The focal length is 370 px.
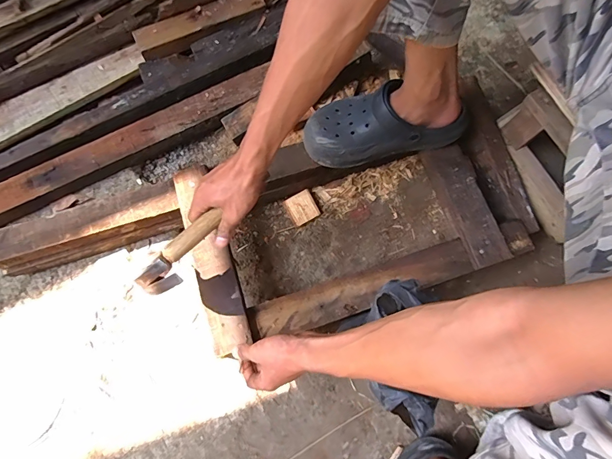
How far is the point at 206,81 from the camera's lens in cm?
75.7

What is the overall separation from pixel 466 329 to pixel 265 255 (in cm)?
49.4

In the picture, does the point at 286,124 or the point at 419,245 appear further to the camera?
the point at 419,245

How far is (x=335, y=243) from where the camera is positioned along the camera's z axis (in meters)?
0.728

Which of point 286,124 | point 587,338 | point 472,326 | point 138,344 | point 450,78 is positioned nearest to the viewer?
point 587,338

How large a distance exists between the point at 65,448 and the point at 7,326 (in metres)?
0.242

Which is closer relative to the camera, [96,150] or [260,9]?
[96,150]

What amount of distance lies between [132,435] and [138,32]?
0.778m

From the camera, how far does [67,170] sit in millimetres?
715

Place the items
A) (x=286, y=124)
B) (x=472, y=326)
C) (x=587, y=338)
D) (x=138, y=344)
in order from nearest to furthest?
(x=587, y=338) < (x=472, y=326) < (x=286, y=124) < (x=138, y=344)

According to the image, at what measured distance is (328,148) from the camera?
2.052ft

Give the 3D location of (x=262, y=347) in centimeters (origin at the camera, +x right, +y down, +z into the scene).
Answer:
(-5.5, 14.8, 47.2)

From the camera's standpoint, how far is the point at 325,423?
0.639 m

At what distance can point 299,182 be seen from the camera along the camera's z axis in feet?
2.326

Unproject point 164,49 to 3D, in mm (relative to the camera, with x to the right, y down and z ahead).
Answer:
(-300, -381, 788)

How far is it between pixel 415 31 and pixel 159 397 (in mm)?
687

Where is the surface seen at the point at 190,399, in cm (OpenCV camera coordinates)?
(-19.8, 29.0, 64.1)

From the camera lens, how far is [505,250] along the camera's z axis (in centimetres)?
61.6

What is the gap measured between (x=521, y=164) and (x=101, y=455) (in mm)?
904

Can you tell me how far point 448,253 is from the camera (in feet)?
2.080

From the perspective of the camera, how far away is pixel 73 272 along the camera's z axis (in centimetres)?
70.4

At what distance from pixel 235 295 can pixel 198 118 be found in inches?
14.96

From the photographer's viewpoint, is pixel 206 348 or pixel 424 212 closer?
pixel 206 348
